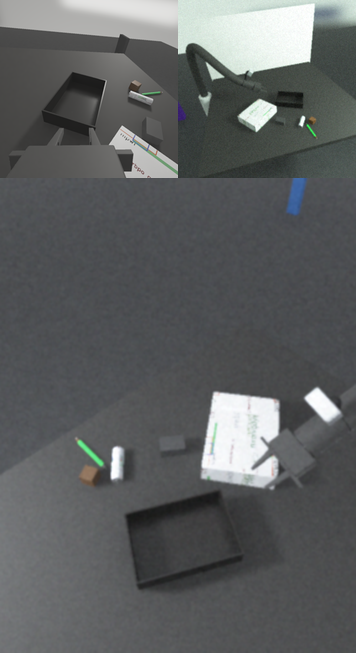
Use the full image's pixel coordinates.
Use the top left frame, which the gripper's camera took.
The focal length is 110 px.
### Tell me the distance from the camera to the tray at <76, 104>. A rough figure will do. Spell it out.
Thirty centimetres

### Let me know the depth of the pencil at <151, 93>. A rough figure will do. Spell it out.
Thirty-nine centimetres

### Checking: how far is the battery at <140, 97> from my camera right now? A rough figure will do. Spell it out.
Thirty-four centimetres

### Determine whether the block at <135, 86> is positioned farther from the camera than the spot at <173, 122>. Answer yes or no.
Yes

